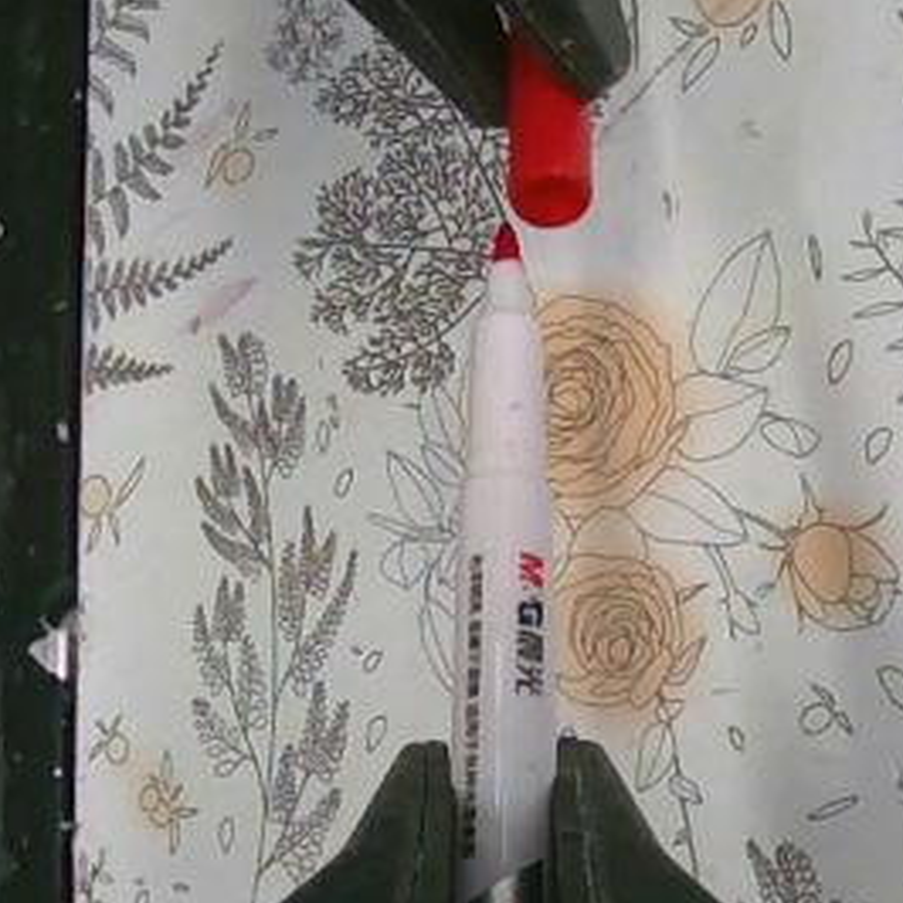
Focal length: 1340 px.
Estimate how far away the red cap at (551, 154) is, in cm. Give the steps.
Real size ≈ 2.0 cm
Edge pixels: (551, 69), (551, 225)
Size in pixels = 225 - 69 = 156 px
Distance from the camera = focal length × real size / size in pixels = 1340 × 2.0 / 156 = 17.2 cm
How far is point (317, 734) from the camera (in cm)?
24.9
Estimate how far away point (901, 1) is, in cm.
22.3
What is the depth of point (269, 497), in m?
0.258
